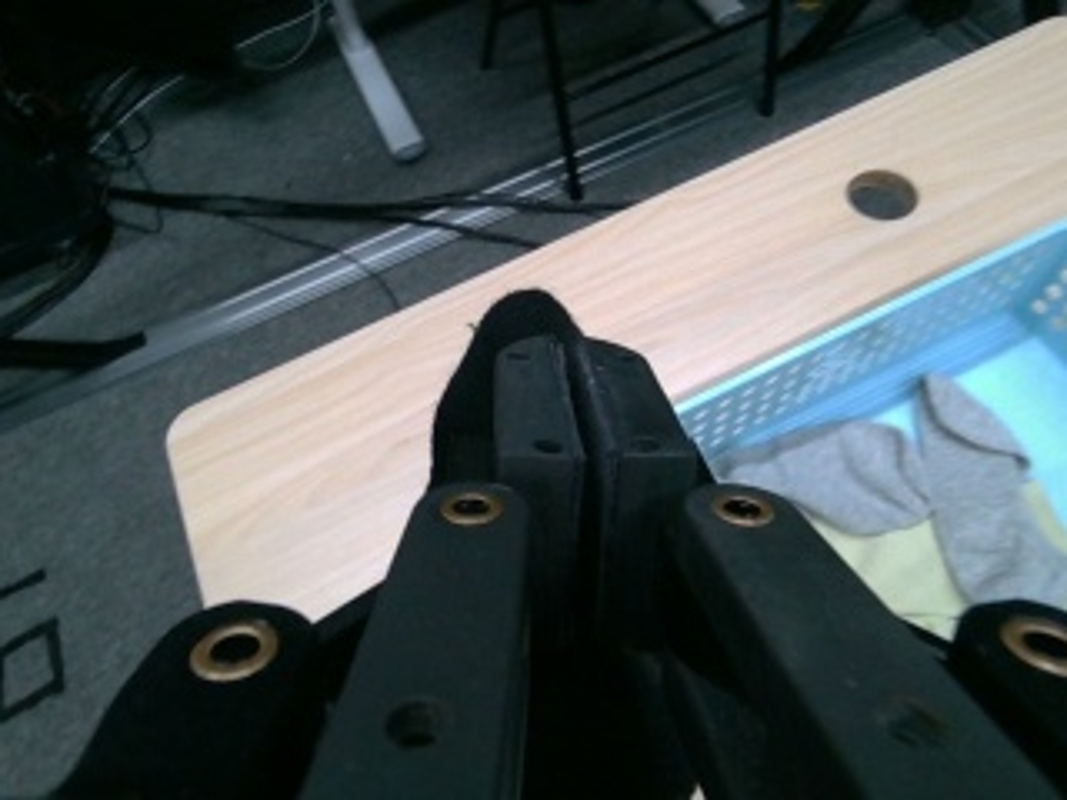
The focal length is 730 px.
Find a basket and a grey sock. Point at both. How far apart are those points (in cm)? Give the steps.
Basket: pixel (1028, 325), depth ≈ 46.6 cm
Grey sock: pixel (1005, 558), depth ≈ 38.8 cm
Difference in the image plane ≈ 15.1 cm
Depth difference = 46.6 − 38.8 = 7.8 cm
Total distance = √(difference in the image plane² + depth difference²) = √(15.1² + 7.8²) = 17.0 cm
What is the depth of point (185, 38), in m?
1.49
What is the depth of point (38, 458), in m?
1.27
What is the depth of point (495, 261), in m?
1.35
